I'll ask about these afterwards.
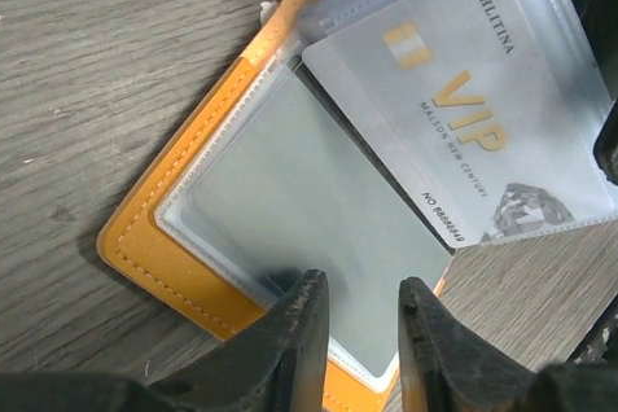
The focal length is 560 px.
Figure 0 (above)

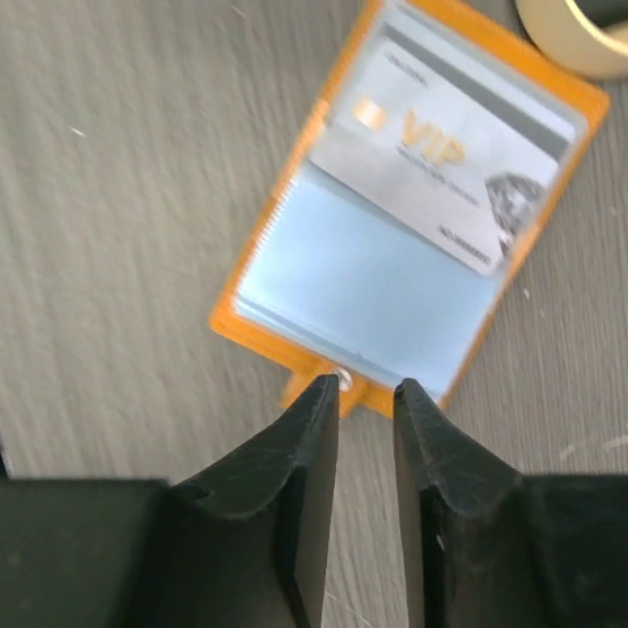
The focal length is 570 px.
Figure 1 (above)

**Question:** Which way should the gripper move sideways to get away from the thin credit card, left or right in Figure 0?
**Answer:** Left.

